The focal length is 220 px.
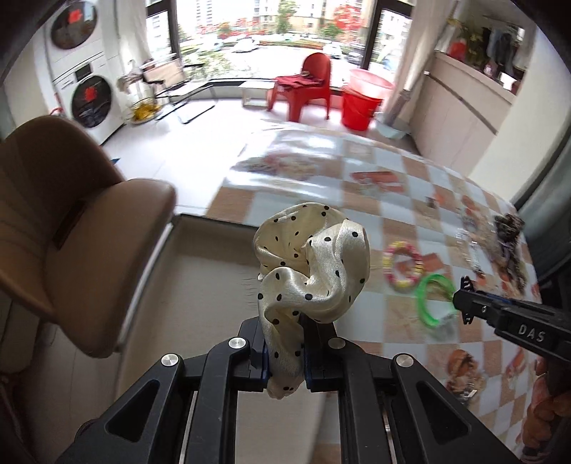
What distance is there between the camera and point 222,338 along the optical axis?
0.217 metres

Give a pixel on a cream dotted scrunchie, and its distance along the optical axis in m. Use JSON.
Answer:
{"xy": [310, 264], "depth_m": 0.091}

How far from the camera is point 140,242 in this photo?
0.416 metres

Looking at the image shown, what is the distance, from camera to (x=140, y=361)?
18.7 cm

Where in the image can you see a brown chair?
[71,213]

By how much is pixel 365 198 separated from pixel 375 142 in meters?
0.187

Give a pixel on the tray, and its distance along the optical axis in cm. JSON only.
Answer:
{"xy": [207, 271], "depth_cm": 25.7}

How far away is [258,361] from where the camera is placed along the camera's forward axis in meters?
0.072

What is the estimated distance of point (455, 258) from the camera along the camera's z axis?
298 millimetres

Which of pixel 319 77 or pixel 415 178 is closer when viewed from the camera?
pixel 415 178

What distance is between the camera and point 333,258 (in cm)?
8.6

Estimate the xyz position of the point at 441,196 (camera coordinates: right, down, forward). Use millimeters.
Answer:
(318, -99, 368)

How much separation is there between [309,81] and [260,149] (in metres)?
1.405

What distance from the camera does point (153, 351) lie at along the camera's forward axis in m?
0.199

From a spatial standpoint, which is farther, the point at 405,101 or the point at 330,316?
the point at 405,101

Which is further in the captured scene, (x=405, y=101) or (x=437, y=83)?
(x=405, y=101)

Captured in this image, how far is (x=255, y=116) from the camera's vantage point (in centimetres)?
154.8

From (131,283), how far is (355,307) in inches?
17.28

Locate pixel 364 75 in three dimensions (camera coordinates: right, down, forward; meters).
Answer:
(0.592, -1.305, 1.265)

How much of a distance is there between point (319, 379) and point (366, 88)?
1.711 metres
